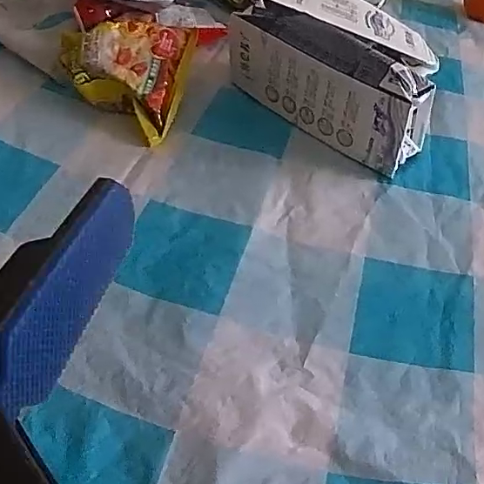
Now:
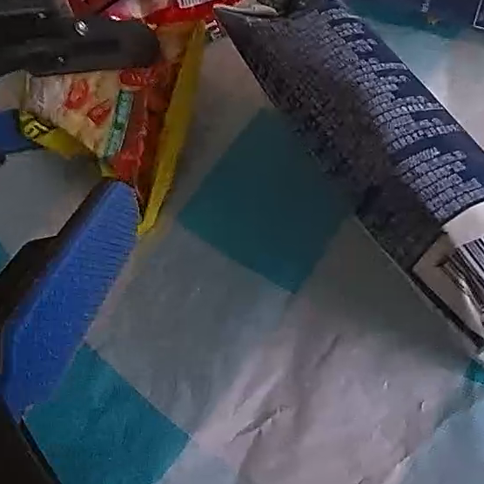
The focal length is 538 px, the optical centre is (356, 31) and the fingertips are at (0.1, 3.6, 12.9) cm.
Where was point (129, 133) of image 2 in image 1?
[157, 82]
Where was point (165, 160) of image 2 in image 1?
[174, 102]
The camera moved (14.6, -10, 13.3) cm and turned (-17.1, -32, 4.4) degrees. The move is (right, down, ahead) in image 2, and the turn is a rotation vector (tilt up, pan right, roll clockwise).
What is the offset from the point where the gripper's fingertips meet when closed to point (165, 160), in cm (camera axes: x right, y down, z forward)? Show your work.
In image 1: (174, 102)
Lens distortion: noticeable, but triangulation still works here
With the camera's turn undone = (174, 102) rotated by (17.1, 32, -4.4) degrees = (485, -62)
Parallax in x = 485 - 165 = 320 px
Pixels from centre = 485 - 356 = 129 px
Depth = (focal length * move right - pixels from centre * move ahead) / parallax = (538 * 14.6 - 129 * 13.3) / 320 = (7854.8 - 1715.7) / 320 = 6139.1 / 320 = 19.2 cm
Right of the camera: about -7.3 cm
Down from the camera: about 4.9 cm
From the fingertips = (right, down, depth) - fingertips = (-7.3, 4.9, 19.2) - (0.1, 3.6, 12.9) = (-7.4, 1.3, 6.3) cm
Is that point where the fingertips would close? no
